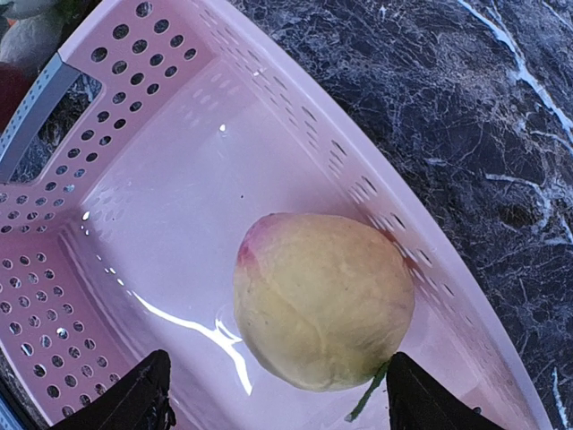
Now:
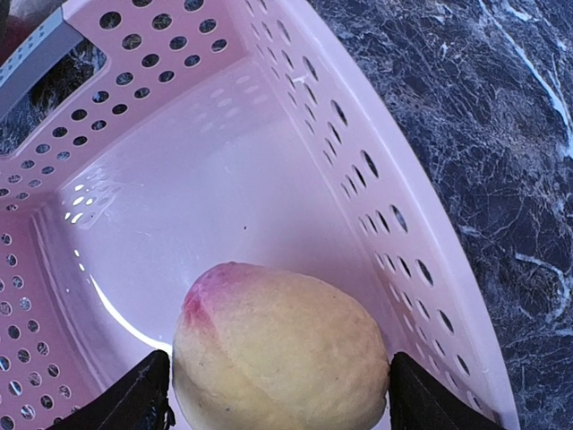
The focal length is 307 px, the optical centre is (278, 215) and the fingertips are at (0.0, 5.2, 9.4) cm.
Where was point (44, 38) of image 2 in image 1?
[50, 79]
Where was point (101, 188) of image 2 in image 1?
[117, 194]
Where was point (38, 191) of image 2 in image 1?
[62, 209]
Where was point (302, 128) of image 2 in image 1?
[270, 105]
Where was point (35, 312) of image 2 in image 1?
[77, 314]
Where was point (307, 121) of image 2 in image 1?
[272, 99]
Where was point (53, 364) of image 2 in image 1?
[101, 356]
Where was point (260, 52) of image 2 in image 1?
[224, 52]
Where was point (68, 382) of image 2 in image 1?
[117, 370]
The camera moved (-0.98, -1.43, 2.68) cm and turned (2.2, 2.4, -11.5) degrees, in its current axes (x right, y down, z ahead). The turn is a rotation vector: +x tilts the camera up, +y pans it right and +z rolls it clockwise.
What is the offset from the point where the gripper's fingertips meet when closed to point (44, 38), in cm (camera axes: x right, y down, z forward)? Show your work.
Same point in image 1: (50, 79)
Lens distortion: too large to triangulate
Depth ≈ 7.5 cm
Right of the camera ≈ -8.4 cm
Down from the camera ≈ -6.4 cm
Offset = (right, down, depth) - fingertips = (-8.4, -6.4, 7.5) - (0.0, 5.2, 9.4) = (-8.4, -11.6, -1.9) cm
If I closed now, would that point be between the fingertips? no
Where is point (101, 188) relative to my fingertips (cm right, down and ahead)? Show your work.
Same point in image 1: (117, 194)
Lens distortion: too large to triangulate
Depth ≈ 15.7 cm
Right of the camera ≈ -10.2 cm
Down from the camera ≈ -1.6 cm
Offset = (right, down, depth) - fingertips = (-10.2, -1.6, 15.7) - (0.0, 5.2, 9.4) = (-10.2, -6.8, 6.3) cm
If I closed now, would that point be between the fingertips? no
